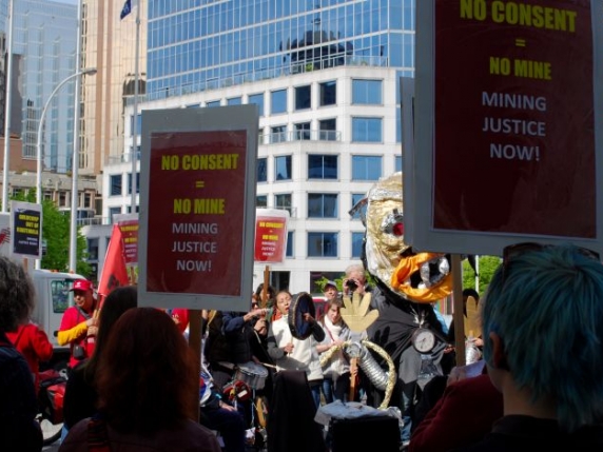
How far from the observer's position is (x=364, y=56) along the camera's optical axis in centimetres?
7137

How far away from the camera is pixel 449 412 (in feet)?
10.6

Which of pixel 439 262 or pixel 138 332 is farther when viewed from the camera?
pixel 439 262

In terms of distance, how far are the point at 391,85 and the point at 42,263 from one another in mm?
25868

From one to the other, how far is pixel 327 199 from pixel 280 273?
5516mm

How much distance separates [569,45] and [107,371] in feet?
7.86

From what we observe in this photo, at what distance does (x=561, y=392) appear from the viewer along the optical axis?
223cm

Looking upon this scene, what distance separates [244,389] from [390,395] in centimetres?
202

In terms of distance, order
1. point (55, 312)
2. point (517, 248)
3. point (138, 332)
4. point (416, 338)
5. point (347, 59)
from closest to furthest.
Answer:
point (517, 248), point (138, 332), point (416, 338), point (55, 312), point (347, 59)

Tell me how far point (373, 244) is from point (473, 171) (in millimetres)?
6036

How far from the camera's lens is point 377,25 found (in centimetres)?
7106

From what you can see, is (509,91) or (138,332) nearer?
(138,332)

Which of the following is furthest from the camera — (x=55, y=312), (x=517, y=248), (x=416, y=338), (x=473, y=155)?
(x=55, y=312)

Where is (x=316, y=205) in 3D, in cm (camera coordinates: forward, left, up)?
(7058, -96, 126)

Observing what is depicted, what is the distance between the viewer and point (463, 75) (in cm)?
445

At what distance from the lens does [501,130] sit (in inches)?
174

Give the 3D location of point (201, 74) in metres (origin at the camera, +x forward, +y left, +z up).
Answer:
(79.79, 7.09, 10.81)

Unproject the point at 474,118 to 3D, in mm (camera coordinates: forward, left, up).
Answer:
(4411, -681, 422)

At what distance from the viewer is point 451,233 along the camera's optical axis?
4300 millimetres

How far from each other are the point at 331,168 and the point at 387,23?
9773 millimetres

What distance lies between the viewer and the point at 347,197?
231ft

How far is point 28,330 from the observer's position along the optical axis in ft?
28.3

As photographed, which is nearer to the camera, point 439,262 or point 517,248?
point 517,248
